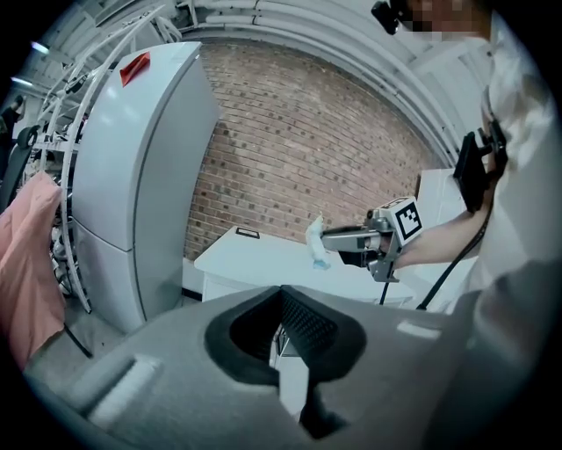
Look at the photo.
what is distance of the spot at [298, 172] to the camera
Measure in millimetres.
About 964mm from the camera.
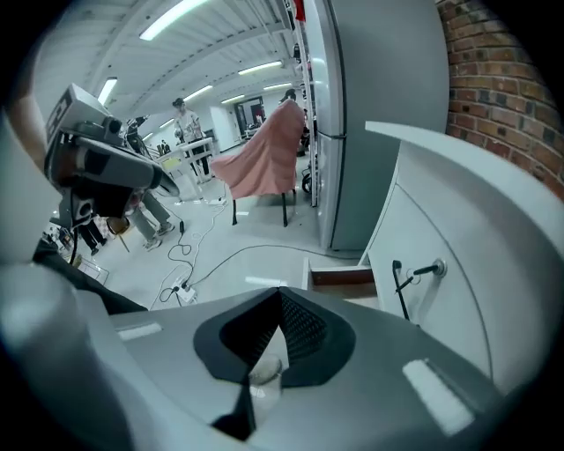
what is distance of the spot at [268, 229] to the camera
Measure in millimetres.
About 1127mm from the camera.
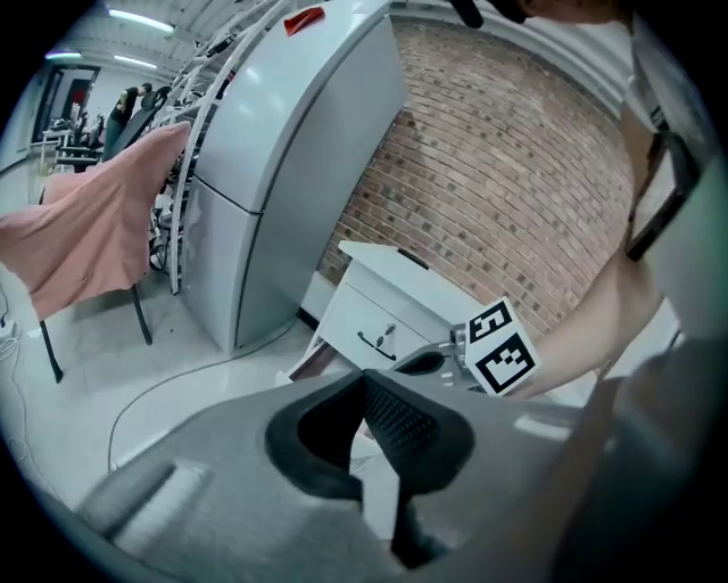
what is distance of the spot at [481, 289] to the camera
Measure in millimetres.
About 793mm from the camera.
